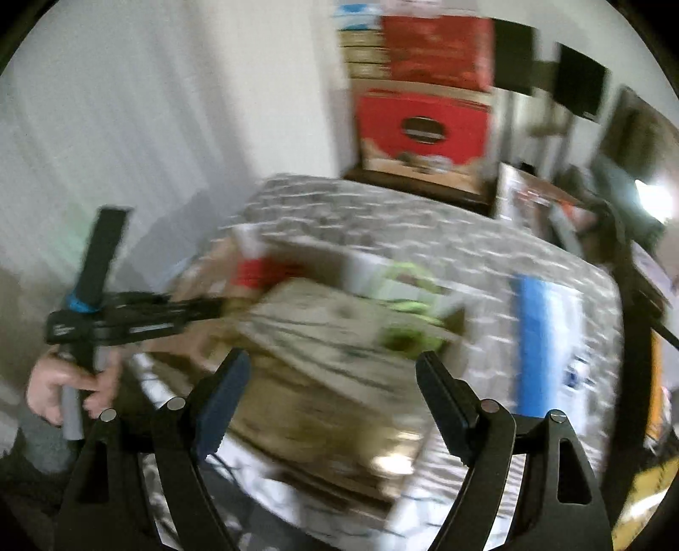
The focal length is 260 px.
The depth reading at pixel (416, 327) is 17.6 cm.
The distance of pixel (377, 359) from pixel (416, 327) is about 3.8 cm.
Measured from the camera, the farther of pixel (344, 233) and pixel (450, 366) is pixel (344, 233).
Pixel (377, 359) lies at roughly 16.3 cm from the camera.
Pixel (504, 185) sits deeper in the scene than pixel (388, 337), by 35.0 cm.
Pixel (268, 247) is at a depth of 26.4 cm.
